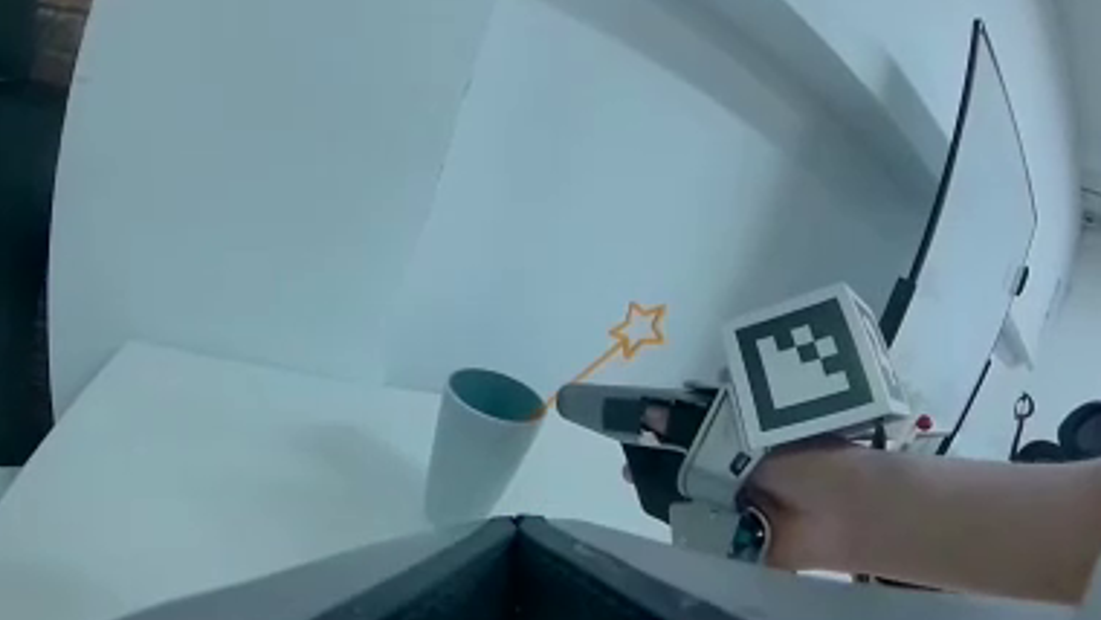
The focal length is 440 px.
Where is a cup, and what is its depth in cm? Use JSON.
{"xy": [482, 447], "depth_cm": 30.1}
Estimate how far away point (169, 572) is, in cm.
20.1
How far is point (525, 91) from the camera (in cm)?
62.1
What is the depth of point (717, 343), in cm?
93.7
